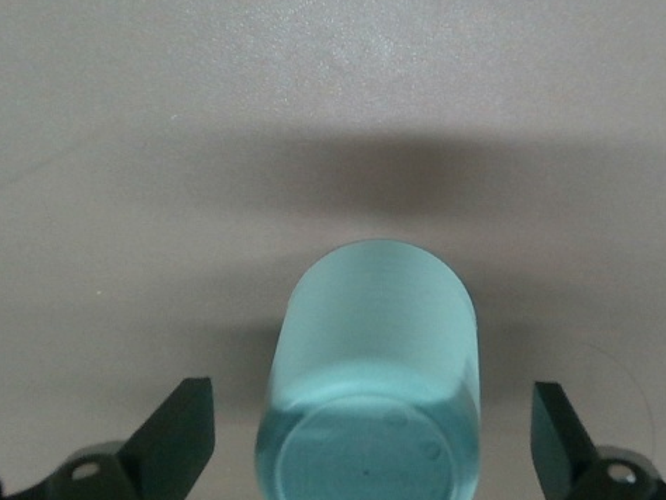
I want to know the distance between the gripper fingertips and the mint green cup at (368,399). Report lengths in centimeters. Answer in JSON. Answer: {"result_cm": 4.0}
